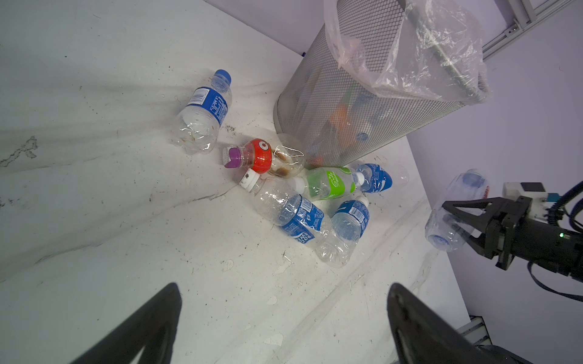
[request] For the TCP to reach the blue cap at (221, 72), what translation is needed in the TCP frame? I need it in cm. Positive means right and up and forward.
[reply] [-10.7, 8.3, 33.8]
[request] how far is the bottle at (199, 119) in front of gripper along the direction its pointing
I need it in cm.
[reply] 23.0
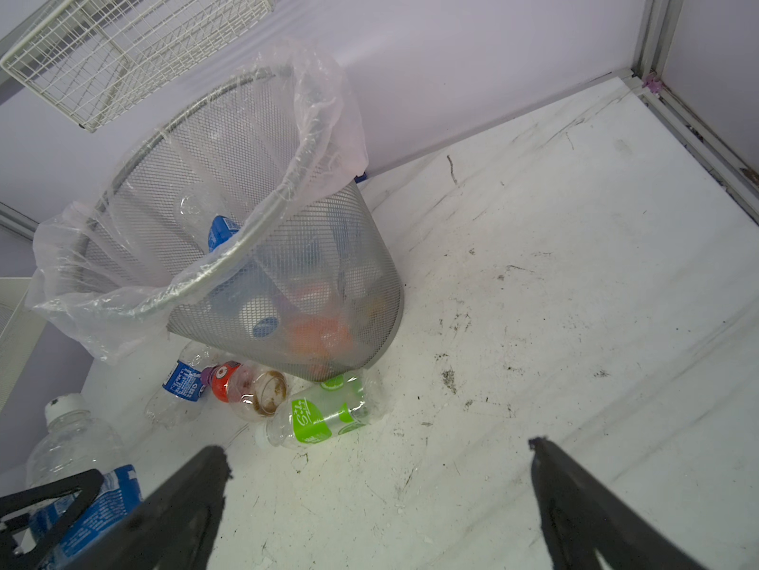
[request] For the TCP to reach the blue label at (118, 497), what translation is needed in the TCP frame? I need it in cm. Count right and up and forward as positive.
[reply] [-22.6, -20.8, 11.3]
